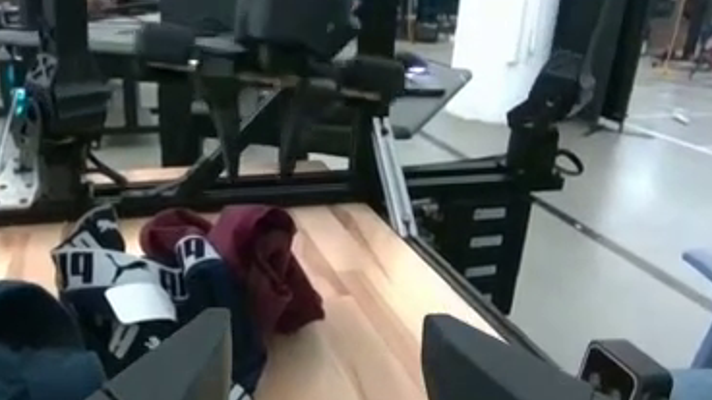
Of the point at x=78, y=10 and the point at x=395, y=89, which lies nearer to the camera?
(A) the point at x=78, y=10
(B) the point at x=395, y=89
B

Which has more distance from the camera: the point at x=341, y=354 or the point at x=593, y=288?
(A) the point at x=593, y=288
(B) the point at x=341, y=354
A

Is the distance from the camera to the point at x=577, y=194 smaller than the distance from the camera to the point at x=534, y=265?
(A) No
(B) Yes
A

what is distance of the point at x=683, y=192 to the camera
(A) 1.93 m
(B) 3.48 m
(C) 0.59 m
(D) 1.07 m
B

